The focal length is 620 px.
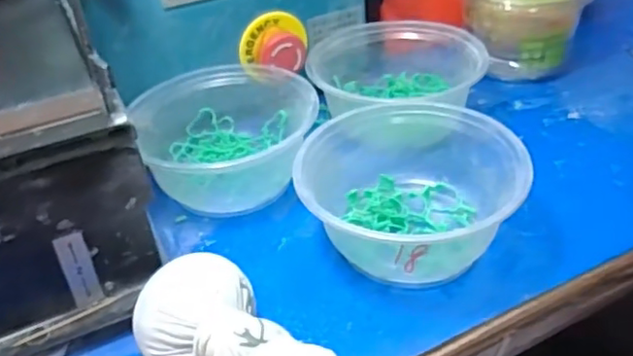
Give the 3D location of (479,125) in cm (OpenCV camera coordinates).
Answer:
(10.4, -3.3, 39.7)

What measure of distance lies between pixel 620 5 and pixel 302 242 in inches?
19.07

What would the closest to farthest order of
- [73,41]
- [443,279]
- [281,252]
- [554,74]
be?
[73,41] → [443,279] → [281,252] → [554,74]

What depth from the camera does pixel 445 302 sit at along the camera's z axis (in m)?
0.360

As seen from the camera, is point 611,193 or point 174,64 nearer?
point 611,193

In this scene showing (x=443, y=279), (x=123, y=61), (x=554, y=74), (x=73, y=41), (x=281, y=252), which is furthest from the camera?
(x=554, y=74)

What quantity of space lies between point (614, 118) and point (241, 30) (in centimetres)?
30.2

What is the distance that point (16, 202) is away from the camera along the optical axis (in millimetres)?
300

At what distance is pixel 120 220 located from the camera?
33.1 cm

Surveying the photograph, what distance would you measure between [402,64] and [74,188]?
0.322 meters

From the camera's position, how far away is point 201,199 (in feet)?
1.454

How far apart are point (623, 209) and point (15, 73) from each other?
0.370 m

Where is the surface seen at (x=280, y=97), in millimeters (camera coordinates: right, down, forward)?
(-28, -61, 477)

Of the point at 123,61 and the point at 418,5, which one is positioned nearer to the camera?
the point at 123,61

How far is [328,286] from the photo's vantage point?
37.5 cm

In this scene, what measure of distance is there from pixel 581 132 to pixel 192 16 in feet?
1.016

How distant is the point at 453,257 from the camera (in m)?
0.365

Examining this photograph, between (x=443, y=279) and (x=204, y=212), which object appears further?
(x=204, y=212)

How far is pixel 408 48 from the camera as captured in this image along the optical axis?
539mm

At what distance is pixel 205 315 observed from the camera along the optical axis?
313 millimetres

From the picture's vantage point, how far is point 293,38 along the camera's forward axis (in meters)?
0.488

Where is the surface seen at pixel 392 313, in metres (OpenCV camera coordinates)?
(0.044, 0.078, 0.356)

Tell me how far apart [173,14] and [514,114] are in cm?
28.1
